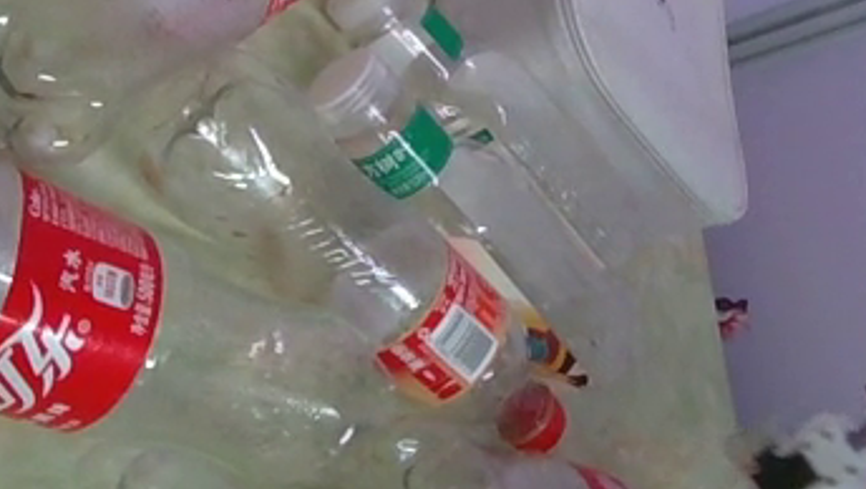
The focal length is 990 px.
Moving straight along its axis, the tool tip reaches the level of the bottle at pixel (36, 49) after 7.1 inches.
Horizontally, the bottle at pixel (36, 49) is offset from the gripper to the left.
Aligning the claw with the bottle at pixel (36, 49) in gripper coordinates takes 3.9 inches to the left and 1.9 inches down.
